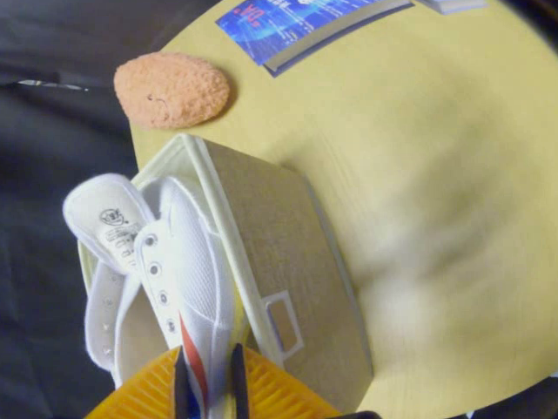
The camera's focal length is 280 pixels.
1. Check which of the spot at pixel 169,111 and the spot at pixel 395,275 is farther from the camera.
The spot at pixel 169,111
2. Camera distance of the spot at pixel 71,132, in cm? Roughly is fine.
Around 52 cm
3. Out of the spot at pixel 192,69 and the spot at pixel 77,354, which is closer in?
The spot at pixel 192,69
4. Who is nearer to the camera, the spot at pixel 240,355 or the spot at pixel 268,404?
The spot at pixel 268,404
